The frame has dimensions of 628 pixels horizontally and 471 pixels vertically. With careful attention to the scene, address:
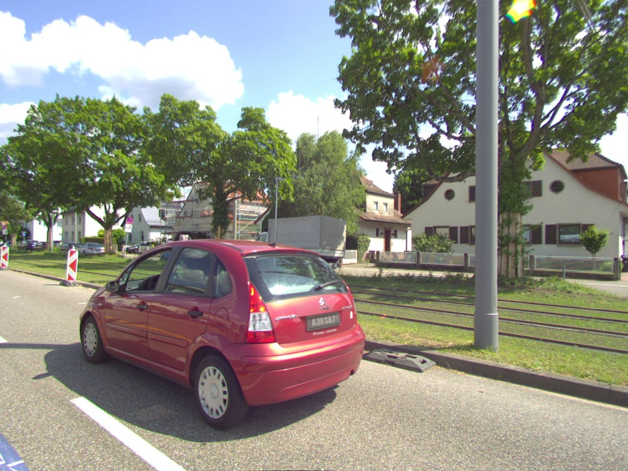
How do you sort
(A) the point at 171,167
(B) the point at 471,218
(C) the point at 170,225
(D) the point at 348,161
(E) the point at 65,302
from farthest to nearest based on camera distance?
(C) the point at 170,225
(D) the point at 348,161
(B) the point at 471,218
(A) the point at 171,167
(E) the point at 65,302

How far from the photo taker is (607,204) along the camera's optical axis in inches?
917

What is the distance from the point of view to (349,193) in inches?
1144

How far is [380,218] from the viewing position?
36.3m

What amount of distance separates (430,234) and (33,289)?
21.8 m

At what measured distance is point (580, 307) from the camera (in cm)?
984

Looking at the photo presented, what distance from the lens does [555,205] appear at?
24.9 metres

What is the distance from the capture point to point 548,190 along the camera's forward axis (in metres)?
25.2

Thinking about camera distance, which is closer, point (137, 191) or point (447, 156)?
point (447, 156)

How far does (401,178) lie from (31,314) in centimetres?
4347

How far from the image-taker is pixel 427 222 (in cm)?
3006

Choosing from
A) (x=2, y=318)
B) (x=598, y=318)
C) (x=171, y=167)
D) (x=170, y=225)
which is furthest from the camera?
(x=170, y=225)

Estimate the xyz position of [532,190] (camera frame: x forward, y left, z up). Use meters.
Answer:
(13.61, -7.38, 1.48)

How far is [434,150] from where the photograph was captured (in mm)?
17949

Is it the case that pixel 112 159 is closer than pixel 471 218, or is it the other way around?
pixel 471 218

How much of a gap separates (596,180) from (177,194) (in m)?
32.1

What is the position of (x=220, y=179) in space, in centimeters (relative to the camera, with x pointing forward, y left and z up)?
(2213, 536, 314)

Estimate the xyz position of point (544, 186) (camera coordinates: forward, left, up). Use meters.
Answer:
(25.22, -14.41, 2.97)

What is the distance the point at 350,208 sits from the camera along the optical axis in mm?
29011

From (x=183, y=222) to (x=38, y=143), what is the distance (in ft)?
78.5

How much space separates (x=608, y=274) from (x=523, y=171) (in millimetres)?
8356

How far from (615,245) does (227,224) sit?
74.1 feet

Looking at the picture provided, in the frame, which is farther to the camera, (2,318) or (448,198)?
(448,198)
